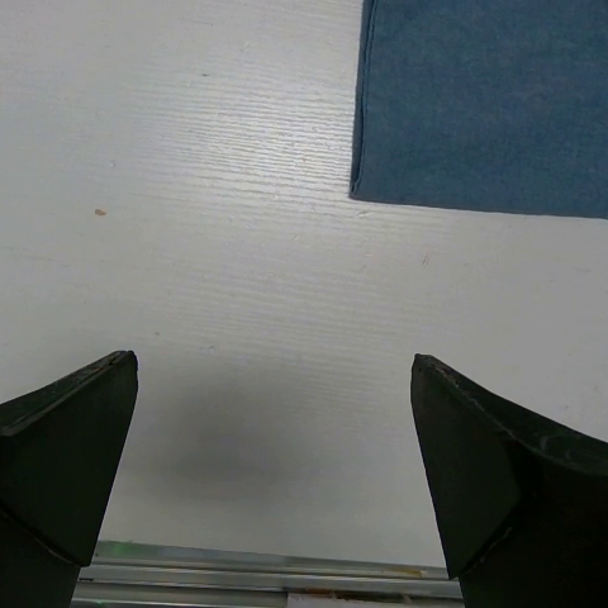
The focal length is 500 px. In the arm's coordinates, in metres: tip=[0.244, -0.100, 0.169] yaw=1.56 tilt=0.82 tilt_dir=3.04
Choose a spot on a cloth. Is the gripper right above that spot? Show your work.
Cloth: at (514, 107)
Spot straight below the gripper: (256, 318)
Offset right in the picture ≈ 0.156 m
Offset up in the picture ≈ 0.129 m
Picture right, in the arm's axes = (cos(yaw), sin(yaw)) = (cos(1.56), sin(1.56)) = (0.011, 1.000)
Picture up, in the arm's axes = (-sin(yaw), cos(yaw)) = (-1.000, 0.011)
Move = offset right × picture right + offset up × picture up = 0.156 × (0.011, 1.000) + 0.129 × (-1.000, 0.011) = (-0.127, 0.157) m
Target = tip + move = (0.244, -0.100) + (-0.127, 0.157) = (0.117, 0.057) m
Distance to move = √((-0.127)² + 0.157²) = 0.202 m
Lined up (within 0.02 m)? 0.202 ≥ 0.02, so no
